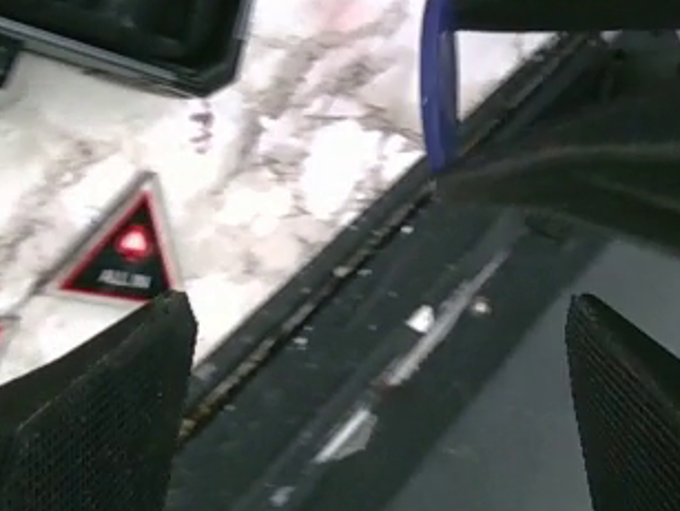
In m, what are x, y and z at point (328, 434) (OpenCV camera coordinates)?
(-0.005, 0.096, 0.478)

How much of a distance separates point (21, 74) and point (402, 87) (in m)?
0.201

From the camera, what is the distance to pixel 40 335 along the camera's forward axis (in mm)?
381

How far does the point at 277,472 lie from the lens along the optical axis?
18.22 inches

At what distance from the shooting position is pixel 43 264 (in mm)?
377

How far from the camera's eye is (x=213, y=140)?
41.4 centimetres

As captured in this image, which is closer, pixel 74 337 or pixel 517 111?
pixel 74 337

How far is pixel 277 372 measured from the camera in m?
0.456

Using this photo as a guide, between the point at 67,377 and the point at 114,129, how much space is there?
0.293 m

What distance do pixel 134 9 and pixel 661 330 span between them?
462 mm

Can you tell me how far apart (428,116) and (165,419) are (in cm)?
10.3

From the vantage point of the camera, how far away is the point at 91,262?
383 mm

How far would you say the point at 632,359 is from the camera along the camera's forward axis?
108mm

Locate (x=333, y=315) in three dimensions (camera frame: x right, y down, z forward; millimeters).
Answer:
(-3, 31, 471)

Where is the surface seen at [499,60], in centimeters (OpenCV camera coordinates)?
(9.7, -11.8, 51.4)

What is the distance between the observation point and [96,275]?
38.5 cm

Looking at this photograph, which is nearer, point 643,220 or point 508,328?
point 643,220

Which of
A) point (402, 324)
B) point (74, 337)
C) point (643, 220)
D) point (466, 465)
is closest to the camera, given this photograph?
point (643, 220)

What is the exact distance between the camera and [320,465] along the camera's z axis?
476 mm

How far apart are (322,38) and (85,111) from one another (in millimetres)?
127

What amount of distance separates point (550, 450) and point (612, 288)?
0.396ft

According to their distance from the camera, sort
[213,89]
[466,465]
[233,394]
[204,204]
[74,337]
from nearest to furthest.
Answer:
1. [213,89]
2. [74,337]
3. [204,204]
4. [233,394]
5. [466,465]

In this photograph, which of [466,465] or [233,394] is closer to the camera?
[233,394]
